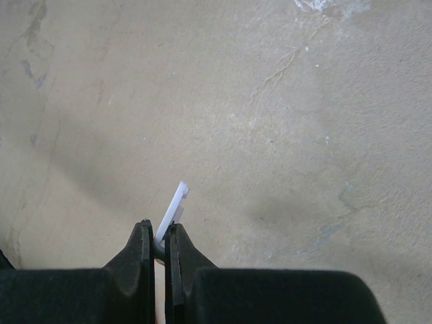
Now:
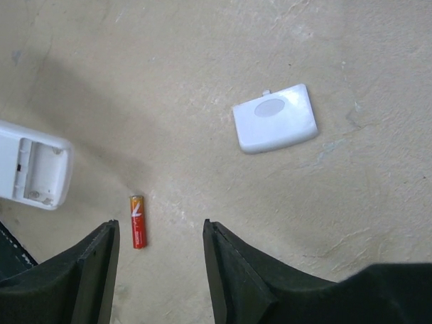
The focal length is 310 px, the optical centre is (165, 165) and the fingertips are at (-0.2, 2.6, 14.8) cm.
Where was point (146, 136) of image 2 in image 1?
[146, 216]
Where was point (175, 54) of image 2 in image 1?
[162, 134]
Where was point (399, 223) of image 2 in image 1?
out of view
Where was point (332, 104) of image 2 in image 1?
[322, 184]
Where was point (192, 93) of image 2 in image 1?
[182, 173]
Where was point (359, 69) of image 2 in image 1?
[345, 144]
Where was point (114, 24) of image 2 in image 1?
[107, 107]
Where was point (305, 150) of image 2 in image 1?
[300, 234]
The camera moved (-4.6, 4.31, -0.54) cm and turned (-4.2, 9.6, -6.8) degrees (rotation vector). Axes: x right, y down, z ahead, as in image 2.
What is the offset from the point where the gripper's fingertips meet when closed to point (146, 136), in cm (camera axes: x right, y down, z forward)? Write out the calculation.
In image 1: (146, 216)
Lens distortion: small
With the camera's turn undone = (146, 216) rotated by (4.2, -9.6, 6.8) degrees = (89, 188)
Parallax in x = 89 - 146 = -57 px
Pixels from centre = 89 - 165 = -76 px
Depth = (focal length × move right - pixels from centre × move ahead) / parallax = (310 × (-4.6) - (-76) × (-0.54)) / (-57) = (-1426 - 41.04) / (-57) = -1467.04 / (-57) = 25.7 cm
Right of the camera = (x - centre x) × depth / focal length = (146 - 165) × 25.7 / 310 = -1.6 cm
Down from the camera = (y - centre y) × depth / focal length = (136 - 165) × 25.7 / 310 = -2.4 cm
Offset = (right, down, depth) - fingertips = (-1.6, -2.4, 25.7) - (-0.2, 2.6, 14.8) = (-1.4, -5.0, 10.9) cm
If I closed now, would that point be between the fingertips? no
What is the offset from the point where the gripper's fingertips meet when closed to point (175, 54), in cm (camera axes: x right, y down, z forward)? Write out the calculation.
In image 1: (162, 134)
Lens distortion: small
With the camera's turn undone = (162, 134) rotated by (4.2, -9.6, 6.8) degrees = (114, 107)
Parallax in x = 114 - 175 = -61 px
Pixels from centre = 114 - 165 = -51 px
Depth = (focal length × move right - pixels from centre × move ahead) / parallax = (310 × (-4.6) - (-51) × (-0.54)) / (-61) = (-1426 - 27.54) / (-61) = -1453.54 / (-61) = 23.8 cm
Right of the camera = (x - centre x) × depth / focal length = (175 - 165) × 23.8 / 310 = 0.8 cm
Down from the camera = (y - centre y) × depth / focal length = (54 - 165) × 23.8 / 310 = -8.5 cm
Offset = (right, down, depth) - fingertips = (0.8, -8.5, 23.8) - (-0.2, 2.6, 14.8) = (1.0, -11.1, 9.0) cm
If I closed now, would that point be between the fingertips? no
